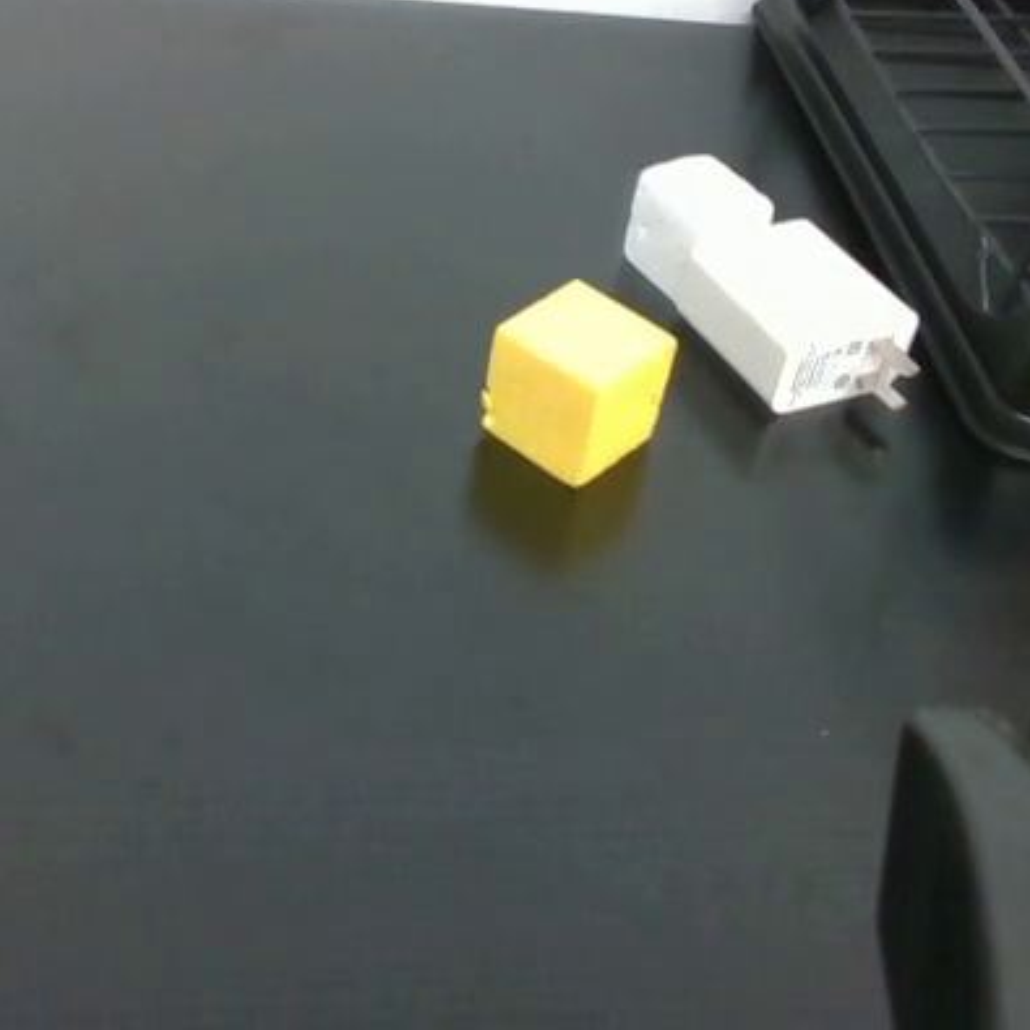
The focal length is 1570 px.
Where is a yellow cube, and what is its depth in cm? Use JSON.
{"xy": [577, 382], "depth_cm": 41.6}
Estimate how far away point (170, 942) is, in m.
0.311
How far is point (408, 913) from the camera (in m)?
0.321
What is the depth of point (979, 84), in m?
0.642
